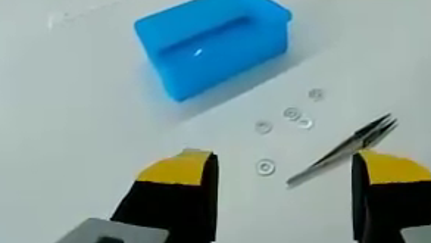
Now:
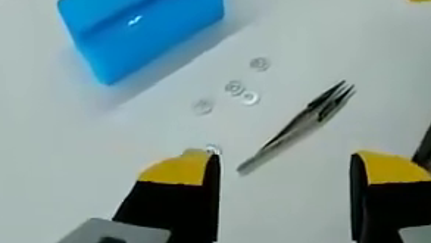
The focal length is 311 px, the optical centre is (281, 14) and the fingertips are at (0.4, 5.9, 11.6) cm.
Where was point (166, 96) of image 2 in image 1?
[230, 115]
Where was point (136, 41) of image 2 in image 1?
[205, 65]
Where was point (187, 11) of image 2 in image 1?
[254, 42]
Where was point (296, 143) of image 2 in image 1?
[341, 164]
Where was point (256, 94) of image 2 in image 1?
[311, 121]
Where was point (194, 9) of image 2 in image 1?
[260, 41]
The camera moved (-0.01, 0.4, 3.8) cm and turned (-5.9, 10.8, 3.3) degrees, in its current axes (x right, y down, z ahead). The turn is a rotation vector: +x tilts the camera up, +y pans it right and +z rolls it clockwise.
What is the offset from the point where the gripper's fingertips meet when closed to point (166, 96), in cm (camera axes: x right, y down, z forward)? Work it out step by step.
Match in image 1: (230, 115)
Lens distortion: too large to triangulate
Estimated depth ≈ 25.4 cm
Right of the camera ≈ -10.1 cm
Down from the camera ≈ 7.2 cm
Offset = (right, down, depth) - fingertips = (-10.1, 7.2, 25.4) - (0.4, 5.9, 11.6) = (-10.5, 1.3, 13.8) cm
Between the fingers? no
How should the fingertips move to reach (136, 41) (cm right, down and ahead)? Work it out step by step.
Match in image 1: (205, 65)
Lens distortion: too large to triangulate
Estimated depth ≈ 26.5 cm
Right of the camera ≈ -13.5 cm
Down from the camera ≈ 2.5 cm
Offset = (right, down, depth) - fingertips = (-13.5, 2.5, 26.5) - (0.4, 5.9, 11.6) = (-13.9, -3.4, 14.9) cm
Between the fingers? no
